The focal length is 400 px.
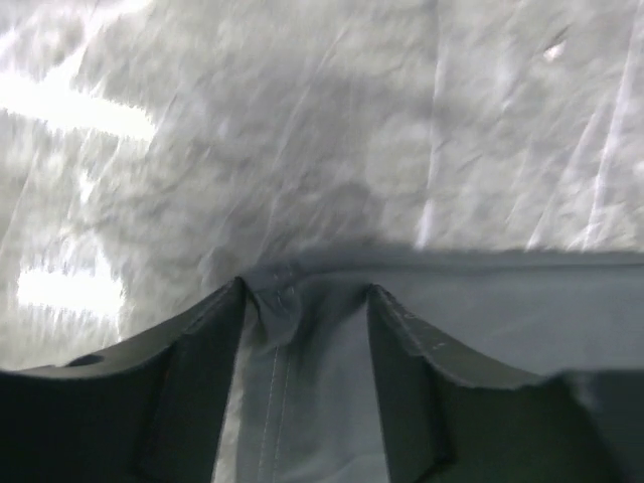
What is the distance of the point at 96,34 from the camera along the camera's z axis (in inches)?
4.71

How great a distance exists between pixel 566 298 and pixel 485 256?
0.057 m

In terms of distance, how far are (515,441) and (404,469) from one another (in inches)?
1.94

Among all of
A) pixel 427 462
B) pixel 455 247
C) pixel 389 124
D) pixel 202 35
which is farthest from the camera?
pixel 455 247

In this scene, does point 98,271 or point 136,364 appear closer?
point 136,364

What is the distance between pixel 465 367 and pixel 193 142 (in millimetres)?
111

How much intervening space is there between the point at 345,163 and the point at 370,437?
13.0 cm

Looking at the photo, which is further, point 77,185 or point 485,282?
point 485,282

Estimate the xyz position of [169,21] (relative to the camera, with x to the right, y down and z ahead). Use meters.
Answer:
(-0.048, -0.071, 0.124)

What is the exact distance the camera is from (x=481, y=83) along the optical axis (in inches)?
6.33

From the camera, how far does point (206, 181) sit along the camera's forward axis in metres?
0.140

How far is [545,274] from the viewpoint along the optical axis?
196 millimetres

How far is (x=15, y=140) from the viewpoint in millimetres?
121

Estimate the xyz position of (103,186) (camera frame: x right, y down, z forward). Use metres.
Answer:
(-0.073, -0.019, 0.131)

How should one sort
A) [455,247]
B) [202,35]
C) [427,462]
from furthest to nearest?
[455,247] > [202,35] > [427,462]

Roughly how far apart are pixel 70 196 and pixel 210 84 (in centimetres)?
6.0

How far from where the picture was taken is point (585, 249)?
20.3cm

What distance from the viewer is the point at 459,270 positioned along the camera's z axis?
0.182 meters

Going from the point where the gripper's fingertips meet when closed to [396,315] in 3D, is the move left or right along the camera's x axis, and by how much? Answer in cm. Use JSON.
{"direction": "right", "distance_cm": 2.7}

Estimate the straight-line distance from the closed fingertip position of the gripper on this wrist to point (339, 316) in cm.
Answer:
2.8

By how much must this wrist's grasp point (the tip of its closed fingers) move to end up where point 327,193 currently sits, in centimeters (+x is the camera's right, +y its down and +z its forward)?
(0.9, -3.7, 0.5)

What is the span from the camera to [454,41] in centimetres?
15.3

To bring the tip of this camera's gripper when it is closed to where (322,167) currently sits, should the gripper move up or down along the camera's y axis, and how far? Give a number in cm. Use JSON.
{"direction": "up", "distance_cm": 4.7}

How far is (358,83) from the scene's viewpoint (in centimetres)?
14.6

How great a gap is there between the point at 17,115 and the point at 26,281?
54 mm

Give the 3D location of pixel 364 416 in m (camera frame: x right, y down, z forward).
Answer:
(0.021, 0.081, 0.184)
